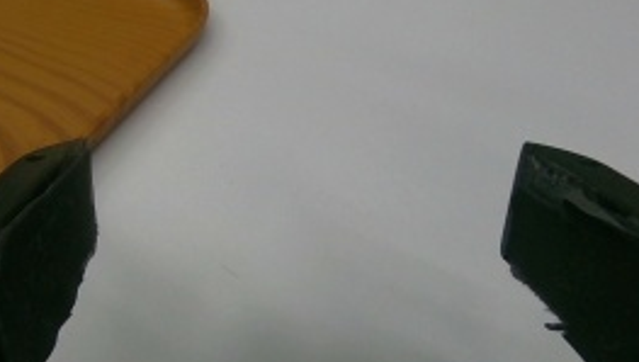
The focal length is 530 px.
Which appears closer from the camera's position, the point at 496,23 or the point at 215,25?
the point at 215,25

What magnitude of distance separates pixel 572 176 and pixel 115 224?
13.3cm

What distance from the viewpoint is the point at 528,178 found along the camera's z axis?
9.2 centimetres

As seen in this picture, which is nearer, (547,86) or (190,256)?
(190,256)

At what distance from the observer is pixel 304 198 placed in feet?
0.62

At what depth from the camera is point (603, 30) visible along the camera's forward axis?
0.977ft

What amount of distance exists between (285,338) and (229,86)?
11.0 centimetres

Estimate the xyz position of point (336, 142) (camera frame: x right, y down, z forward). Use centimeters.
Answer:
(0.6, -1.5, 20.9)

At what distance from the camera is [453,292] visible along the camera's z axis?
0.578ft

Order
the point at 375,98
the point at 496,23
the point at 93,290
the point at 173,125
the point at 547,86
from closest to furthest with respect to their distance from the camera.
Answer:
the point at 93,290
the point at 173,125
the point at 375,98
the point at 547,86
the point at 496,23

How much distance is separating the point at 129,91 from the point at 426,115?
0.12 meters

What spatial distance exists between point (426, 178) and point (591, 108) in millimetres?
99

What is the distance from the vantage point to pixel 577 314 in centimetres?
8.6

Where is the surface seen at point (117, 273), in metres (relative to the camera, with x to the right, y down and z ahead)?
(-0.061, 0.028, 0.156)

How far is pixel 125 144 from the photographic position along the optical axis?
188 millimetres

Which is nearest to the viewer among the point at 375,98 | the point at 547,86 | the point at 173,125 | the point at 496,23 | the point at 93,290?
the point at 93,290

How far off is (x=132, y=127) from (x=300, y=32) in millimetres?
98

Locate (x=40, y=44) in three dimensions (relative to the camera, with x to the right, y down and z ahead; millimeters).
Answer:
(-120, -58, 209)

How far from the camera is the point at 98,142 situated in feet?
0.59

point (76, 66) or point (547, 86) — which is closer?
point (76, 66)

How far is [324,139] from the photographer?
208 mm

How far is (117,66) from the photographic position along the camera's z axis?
8.24 inches

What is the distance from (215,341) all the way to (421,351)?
60 millimetres
